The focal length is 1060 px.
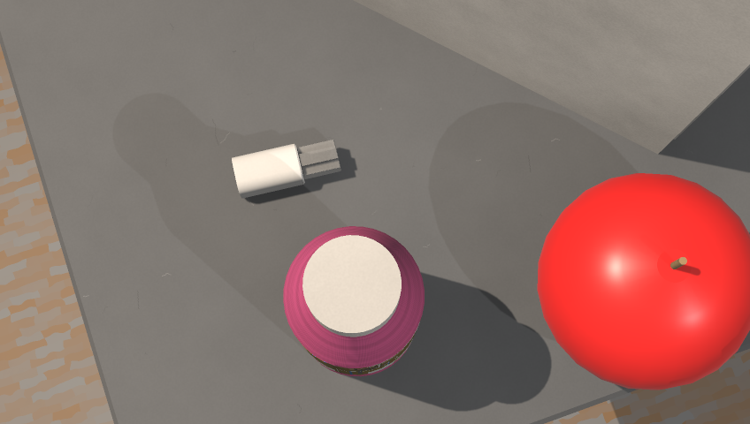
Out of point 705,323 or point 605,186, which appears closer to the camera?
point 705,323

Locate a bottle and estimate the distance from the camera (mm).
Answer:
[354,299], 320 mm

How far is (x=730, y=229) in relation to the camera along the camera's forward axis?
35.5cm

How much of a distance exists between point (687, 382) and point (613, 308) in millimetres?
43

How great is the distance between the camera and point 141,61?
435mm

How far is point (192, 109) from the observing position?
0.43 meters

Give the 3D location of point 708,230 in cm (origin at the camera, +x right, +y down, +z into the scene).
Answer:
(11.0, 0.6, 35.1)

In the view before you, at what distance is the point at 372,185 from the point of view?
1.392ft

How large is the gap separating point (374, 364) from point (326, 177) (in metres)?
0.10

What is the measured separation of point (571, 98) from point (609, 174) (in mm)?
35

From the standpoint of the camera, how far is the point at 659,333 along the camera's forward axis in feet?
1.14

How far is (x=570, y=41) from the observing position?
37.1cm

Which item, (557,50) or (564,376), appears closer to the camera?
(557,50)

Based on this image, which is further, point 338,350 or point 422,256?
point 422,256

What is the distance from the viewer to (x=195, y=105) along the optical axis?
0.43m

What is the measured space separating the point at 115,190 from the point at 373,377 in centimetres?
12.7

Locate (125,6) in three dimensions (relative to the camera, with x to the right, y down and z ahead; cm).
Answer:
(-10.4, -8.5, 44.0)

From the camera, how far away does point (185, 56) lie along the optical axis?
0.43 meters
